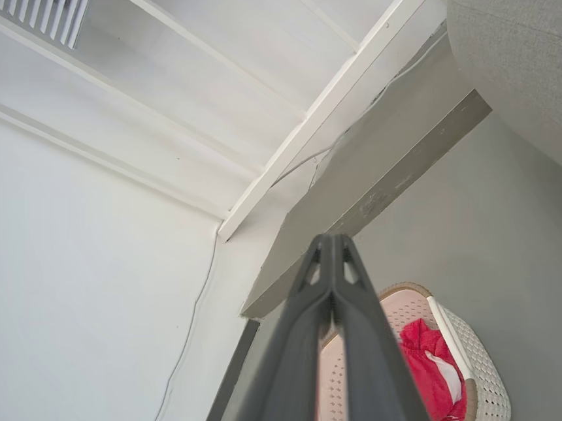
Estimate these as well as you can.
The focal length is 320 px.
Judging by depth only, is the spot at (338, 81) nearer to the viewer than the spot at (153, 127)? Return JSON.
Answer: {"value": true}
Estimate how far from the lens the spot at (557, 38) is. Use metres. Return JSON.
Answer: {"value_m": 0.198}
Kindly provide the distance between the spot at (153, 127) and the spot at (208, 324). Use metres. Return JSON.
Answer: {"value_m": 0.593}
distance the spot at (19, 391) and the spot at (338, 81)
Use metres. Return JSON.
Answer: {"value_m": 1.051}
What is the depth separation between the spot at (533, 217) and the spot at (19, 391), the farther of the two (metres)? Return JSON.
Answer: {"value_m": 0.358}
